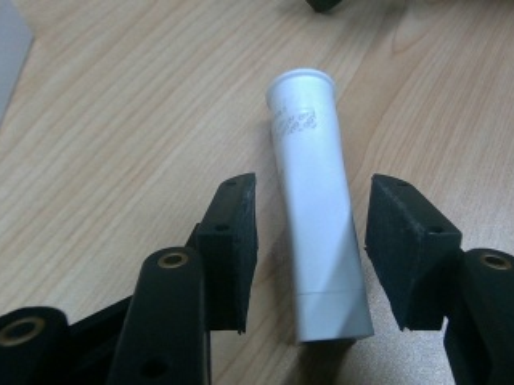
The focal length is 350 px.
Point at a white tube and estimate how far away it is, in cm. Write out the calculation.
Location: (315, 199)
Opposite edges: (288, 209), (349, 201)
Size in pixels = √((349 − 288)² + (209 − 201)²) = 62 px
Physical size ≈ 1.7 cm
Distance from the camera = focal length × physical size / size in pixels = 350 × 1.7 / 62 = 9.6 cm
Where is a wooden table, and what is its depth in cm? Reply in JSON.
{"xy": [503, 121], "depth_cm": 14.6}
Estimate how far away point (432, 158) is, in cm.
13.8
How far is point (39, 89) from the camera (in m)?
0.15
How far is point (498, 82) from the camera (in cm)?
15.7
